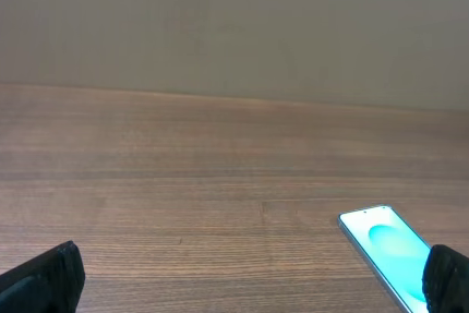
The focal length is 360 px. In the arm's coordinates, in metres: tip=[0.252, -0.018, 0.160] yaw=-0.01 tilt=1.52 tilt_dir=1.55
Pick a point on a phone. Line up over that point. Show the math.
Phone: at (395, 250)
Going straight down, the gripper lands: below the image
Error right in the image ≈ 0.155 m
Error up in the image ≈ 0.179 m
Image right, in the arm's axes = (cos(yaw), sin(yaw)) = (cos(-0.01), sin(-0.01)) = (1.000, -0.010)
Image up, in the arm's axes = (-sin(yaw), cos(yaw)) = (0.010, 1.000)
Move = error right × image right + error up × image up = 0.155 × (1.000, -0.010) + 0.179 × (0.010, 1.000) = (0.157, 0.177) m
Goal = tip + move = (0.252, -0.018) + (0.157, 0.177) = (0.409, 0.159) m
Length of the move = √(0.157² + 0.177²) = 0.237 m
Lined up already (within 0.02 m)? 0.237 ≥ 0.02, so no
